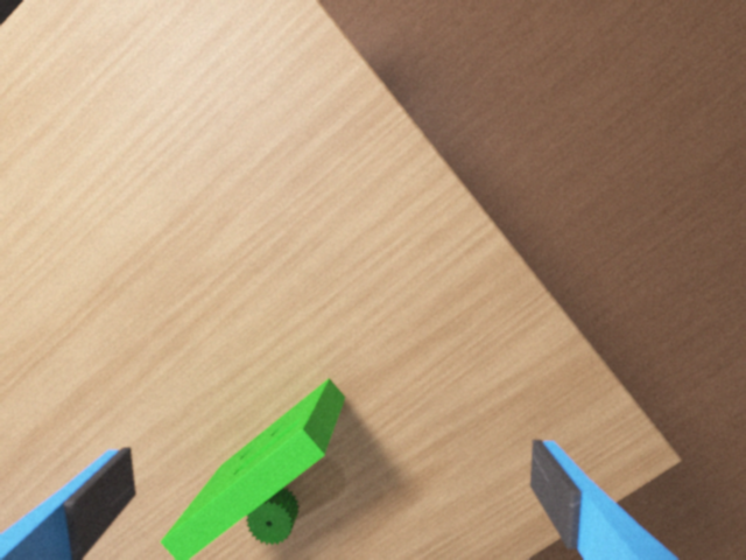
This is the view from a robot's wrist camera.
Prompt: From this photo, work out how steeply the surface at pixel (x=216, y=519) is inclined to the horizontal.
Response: 0 deg

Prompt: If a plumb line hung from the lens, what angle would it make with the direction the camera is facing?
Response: 8 deg

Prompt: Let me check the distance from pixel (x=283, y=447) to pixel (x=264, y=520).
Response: 13.5 cm

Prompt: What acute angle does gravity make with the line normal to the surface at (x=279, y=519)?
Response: 1 deg

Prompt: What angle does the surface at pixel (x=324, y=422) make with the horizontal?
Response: 90 deg

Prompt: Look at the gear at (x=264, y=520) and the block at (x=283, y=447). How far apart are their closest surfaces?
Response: 1.9 cm

